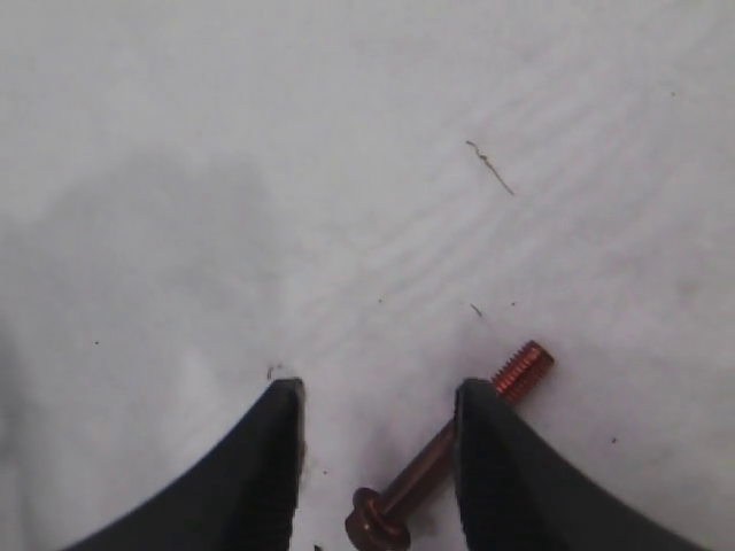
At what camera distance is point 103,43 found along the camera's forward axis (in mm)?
222

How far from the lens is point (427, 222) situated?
17.0 centimetres

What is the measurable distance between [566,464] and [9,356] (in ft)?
0.754

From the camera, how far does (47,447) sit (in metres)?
0.218

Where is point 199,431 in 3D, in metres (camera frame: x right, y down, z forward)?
(-0.060, 0.062, 0.194)

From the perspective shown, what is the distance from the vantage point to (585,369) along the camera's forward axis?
0.497ft

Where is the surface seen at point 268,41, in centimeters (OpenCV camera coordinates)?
(-3.7, -7.2, 19.5)

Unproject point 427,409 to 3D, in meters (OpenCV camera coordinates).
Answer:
(0.016, 0.047, 0.166)

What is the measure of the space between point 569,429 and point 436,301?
0.050 m

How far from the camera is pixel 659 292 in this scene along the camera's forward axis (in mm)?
146

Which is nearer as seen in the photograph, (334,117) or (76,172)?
(334,117)

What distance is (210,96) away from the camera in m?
0.202

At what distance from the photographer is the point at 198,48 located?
8.10 inches

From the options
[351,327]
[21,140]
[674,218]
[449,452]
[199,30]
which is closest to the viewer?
[449,452]

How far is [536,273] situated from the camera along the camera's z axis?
15.7 centimetres

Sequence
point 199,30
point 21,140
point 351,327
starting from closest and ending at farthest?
point 351,327, point 199,30, point 21,140

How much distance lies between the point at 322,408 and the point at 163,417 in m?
0.062

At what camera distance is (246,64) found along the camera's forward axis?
0.198 meters

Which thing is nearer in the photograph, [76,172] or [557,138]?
[557,138]

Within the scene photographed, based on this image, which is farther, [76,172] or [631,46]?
[76,172]

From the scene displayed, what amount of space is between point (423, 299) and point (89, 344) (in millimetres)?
132

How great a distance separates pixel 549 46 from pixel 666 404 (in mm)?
102

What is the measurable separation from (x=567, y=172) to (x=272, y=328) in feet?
0.341
